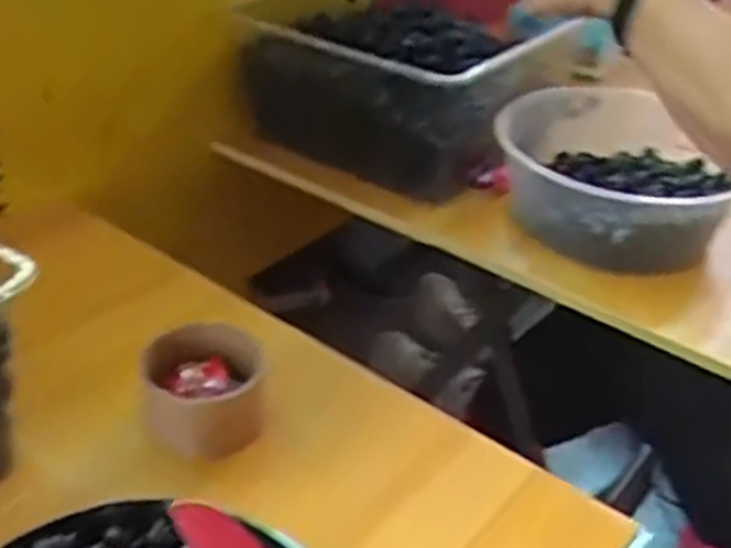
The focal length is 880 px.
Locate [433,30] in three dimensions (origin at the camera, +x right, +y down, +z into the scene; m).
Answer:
(0.068, -0.246, 0.886)

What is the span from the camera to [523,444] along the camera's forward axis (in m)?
1.099

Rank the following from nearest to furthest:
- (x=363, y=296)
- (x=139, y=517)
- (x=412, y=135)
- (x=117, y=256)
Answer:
1. (x=139, y=517)
2. (x=117, y=256)
3. (x=412, y=135)
4. (x=363, y=296)

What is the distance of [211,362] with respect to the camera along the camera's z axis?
24.05 inches

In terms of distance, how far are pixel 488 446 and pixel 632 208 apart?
0.250 meters

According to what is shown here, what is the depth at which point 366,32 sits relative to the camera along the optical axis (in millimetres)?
947

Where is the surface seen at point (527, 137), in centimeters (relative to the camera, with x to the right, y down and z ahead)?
(15.6, -13.1, 84.3)

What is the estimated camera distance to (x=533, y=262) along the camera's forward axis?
2.562 feet

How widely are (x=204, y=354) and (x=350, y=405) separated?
0.380 feet

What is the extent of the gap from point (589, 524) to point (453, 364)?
673 mm

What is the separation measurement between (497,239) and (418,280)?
0.665m

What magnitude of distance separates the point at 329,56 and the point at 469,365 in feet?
1.734

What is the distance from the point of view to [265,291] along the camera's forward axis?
168.9 cm

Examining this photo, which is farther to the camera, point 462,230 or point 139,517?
point 462,230

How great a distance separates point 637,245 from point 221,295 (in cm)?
35.8

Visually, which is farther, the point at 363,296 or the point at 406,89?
the point at 363,296

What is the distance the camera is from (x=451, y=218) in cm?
80.1

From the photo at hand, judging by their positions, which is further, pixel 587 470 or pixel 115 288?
pixel 587 470

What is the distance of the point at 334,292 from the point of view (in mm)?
1602

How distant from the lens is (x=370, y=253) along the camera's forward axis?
1438 mm

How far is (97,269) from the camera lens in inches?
30.92

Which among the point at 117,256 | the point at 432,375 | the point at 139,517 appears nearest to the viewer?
the point at 139,517

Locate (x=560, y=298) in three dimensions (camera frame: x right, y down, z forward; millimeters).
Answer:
(169, 21, 761)
